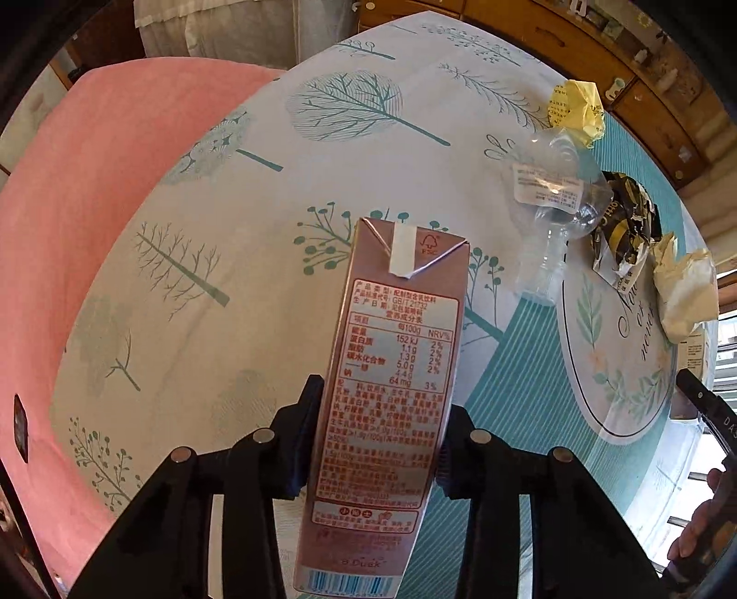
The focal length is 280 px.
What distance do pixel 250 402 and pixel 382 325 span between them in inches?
3.55

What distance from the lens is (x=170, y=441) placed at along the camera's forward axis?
0.12m

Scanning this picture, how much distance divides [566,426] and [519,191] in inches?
5.93

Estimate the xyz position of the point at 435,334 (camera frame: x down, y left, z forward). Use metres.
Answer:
(0.006, -0.019, 0.077)

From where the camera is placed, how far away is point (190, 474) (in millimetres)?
56

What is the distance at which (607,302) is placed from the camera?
151 mm

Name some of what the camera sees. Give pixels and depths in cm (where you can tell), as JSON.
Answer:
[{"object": "cream paper bag", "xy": [687, 295]}, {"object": "bench", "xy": [258, 194], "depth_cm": 14.8}, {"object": "crushed clear bottle", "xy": [553, 208]}, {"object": "pink blanket", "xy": [92, 208]}, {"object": "yellow paper wad", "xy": [576, 111]}, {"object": "pink drink carton", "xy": [392, 369], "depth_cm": 7.4}]

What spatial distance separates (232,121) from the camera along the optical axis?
159 mm

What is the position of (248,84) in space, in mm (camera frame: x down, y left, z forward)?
(-198, 103, 172)

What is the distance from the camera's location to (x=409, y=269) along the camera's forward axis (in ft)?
0.26

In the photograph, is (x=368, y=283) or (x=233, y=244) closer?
(x=368, y=283)

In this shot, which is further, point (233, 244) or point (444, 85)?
point (444, 85)

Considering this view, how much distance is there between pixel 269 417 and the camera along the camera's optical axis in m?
0.13

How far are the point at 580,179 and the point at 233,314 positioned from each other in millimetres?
216

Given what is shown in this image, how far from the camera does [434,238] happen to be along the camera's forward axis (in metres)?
0.08

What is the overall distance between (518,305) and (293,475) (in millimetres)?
140

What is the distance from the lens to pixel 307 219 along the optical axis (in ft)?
0.48

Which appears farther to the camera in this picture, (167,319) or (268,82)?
(268,82)
